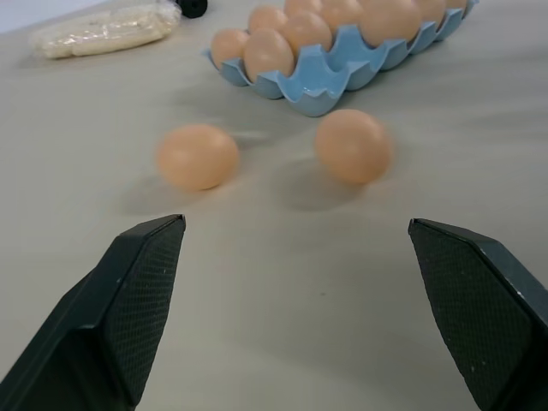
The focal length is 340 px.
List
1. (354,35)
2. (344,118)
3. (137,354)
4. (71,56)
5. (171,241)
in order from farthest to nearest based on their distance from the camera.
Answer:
1. (71,56)
2. (354,35)
3. (344,118)
4. (171,241)
5. (137,354)

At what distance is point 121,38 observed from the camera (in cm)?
43.1

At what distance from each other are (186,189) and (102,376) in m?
0.160

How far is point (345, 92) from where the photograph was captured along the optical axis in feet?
0.933

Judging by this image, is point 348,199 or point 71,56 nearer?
point 348,199

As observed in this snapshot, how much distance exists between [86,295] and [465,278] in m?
0.078

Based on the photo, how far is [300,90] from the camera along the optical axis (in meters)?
0.262

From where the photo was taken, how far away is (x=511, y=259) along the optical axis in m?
0.070

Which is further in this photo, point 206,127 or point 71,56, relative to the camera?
point 71,56

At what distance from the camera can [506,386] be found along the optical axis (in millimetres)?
63

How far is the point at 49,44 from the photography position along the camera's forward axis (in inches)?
16.34

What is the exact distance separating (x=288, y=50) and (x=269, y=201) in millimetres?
138

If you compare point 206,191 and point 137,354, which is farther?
point 206,191

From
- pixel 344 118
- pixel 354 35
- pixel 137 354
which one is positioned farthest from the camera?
pixel 354 35

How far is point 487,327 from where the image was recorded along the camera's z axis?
0.221ft

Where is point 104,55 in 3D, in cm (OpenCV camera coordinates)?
(-22.6, -20.4, 44.8)

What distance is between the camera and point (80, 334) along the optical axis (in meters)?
0.056

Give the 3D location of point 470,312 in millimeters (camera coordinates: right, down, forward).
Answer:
(43, 23, 73)

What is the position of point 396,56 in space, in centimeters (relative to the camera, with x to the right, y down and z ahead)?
(10.2, -12.6, 28.1)

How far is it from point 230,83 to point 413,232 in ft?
0.909

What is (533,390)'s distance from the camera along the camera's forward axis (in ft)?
0.194

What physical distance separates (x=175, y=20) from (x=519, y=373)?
0.499m
